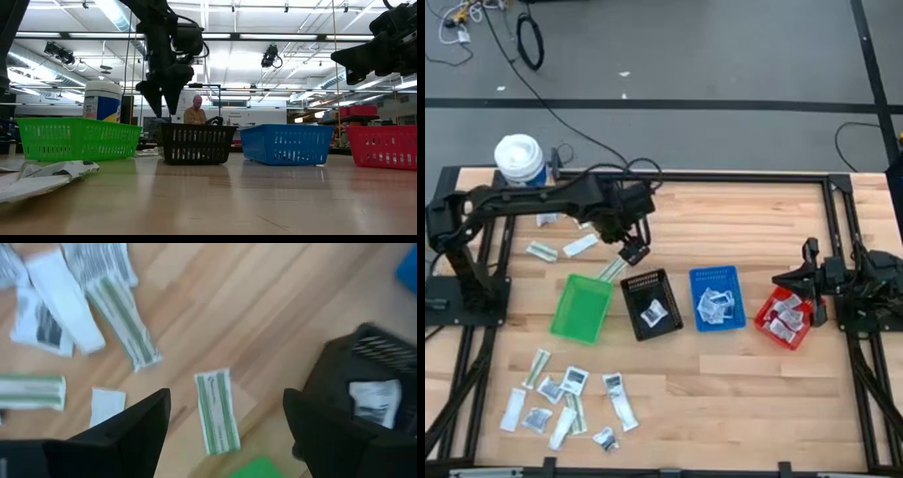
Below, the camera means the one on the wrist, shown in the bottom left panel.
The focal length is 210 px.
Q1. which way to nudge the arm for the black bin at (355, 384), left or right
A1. To bring the tool in line with the black bin at (355, 384), nudge it right.

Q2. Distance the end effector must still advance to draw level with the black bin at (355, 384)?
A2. For the fingertips to be even with the black bin at (355, 384), the arm must advance 0.09 m.

